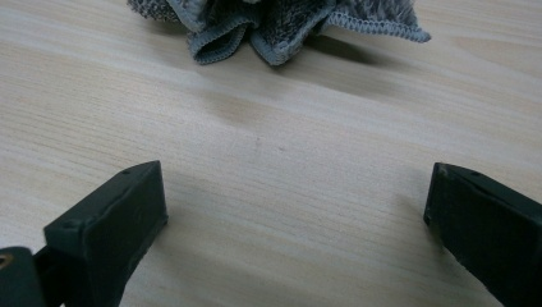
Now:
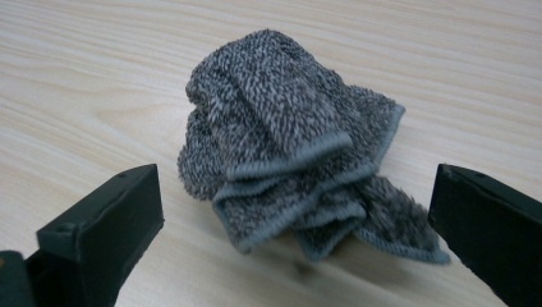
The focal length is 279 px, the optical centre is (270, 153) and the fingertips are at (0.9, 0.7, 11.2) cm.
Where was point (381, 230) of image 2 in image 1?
[354, 7]
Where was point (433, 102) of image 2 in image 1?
out of view
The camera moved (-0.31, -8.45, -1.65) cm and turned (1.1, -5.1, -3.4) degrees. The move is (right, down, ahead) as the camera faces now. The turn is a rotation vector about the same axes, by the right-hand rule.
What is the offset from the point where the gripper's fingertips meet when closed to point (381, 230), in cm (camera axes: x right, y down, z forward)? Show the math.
In image 1: (354, 7)
Lens distortion: small
With the camera's turn undone = (354, 7) rotated by (-1.1, 5.1, 3.4) degrees = (390, 15)
Parallax in y = 15 - 230 = -215 px
Pixels from centre = 15 - 153 = -138 px
Depth = (focal length * move down - pixels from centre * move ahead) / parallax = (279 * (-8.45) - (-138) * (-1.65)) / (-215) = (-2357.55 - 227.7) / (-215) = -2585.25 / (-215) = 12.0 cm
Right of the camera = (x - centre x) * depth / focal length = (381 - 270) * 12.0 / 279 = 4.8 cm
Down from the camera = (y - centre y) * depth / focal length = (230 - 153) * 12.0 / 279 = 3.3 cm
From the fingertips = (right, down, depth) - fingertips = (4.8, 3.3, 12.0) - (0.9, 0.7, 11.2) = (3.9, 2.6, 0.8) cm
Between the fingers? no
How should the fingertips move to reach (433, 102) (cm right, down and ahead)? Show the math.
In image 1: out of view, so can't triangulate
Depth by eye ~ 18.2 cm
Right of the camera ~ 10.8 cm
Down from the camera ~ -3.3 cm
From the fingertips = (right, down, depth) - fingertips = (10.8, -3.3, 18.2) - (0.9, 0.7, 11.2) = (9.9, -4.0, 7.0) cm
Between the fingers? no
